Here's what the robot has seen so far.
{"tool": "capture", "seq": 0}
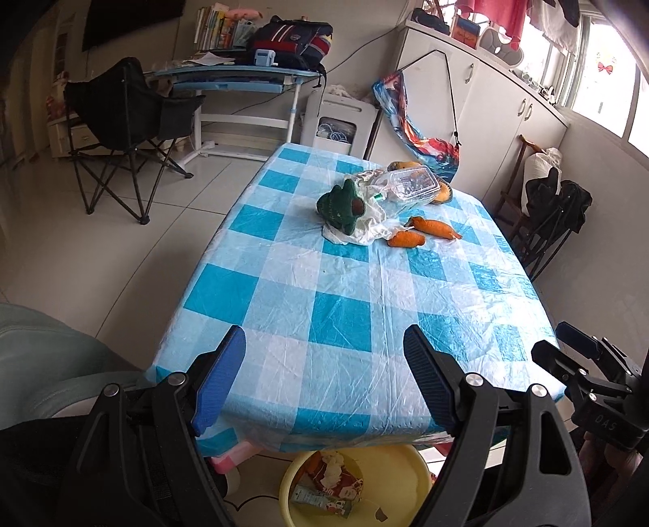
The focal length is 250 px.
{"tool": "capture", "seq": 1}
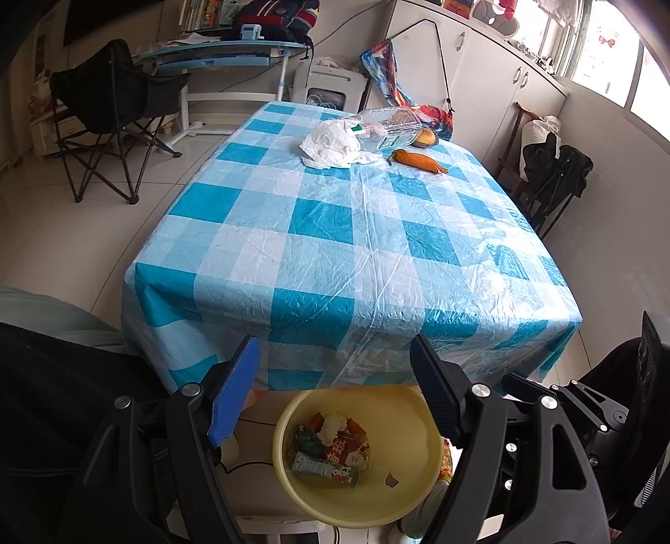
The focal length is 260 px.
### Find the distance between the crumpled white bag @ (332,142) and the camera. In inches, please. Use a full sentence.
Relative to the camera, the crumpled white bag @ (332,142) sits at a depth of 12.1 in.

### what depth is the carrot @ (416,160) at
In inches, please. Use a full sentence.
The carrot @ (416,160) lies at roughly 13.9 in from the camera.

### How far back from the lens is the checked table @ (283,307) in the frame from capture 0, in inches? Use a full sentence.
The distance between the lens and the checked table @ (283,307) in the frame from capture 0 is 8.5 in.

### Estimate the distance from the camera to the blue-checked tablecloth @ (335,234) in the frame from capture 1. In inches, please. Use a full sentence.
The range from the camera to the blue-checked tablecloth @ (335,234) in the frame from capture 1 is 8.6 in.

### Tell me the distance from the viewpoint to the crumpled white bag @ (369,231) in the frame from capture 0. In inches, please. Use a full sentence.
The distance from the camera to the crumpled white bag @ (369,231) in the frame from capture 0 is 11.9 in.

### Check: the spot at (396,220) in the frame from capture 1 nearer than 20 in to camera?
Yep.

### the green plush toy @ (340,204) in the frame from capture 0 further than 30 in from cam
Nope.

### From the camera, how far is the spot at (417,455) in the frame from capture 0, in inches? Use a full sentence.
The distance from the camera to the spot at (417,455) in the frame from capture 0 comes out to 10.5 in.

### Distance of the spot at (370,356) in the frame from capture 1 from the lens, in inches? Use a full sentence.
Along the camera's viewing axis, the spot at (370,356) in the frame from capture 1 is 8.4 in out.

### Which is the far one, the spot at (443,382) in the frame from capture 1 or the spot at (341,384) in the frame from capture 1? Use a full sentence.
Seen from the camera, of the spot at (443,382) in the frame from capture 1 and the spot at (341,384) in the frame from capture 1 the further one is the spot at (341,384) in the frame from capture 1.

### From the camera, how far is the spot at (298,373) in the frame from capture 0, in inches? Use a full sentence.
The distance from the camera to the spot at (298,373) in the frame from capture 0 comes out to 6.9 in.

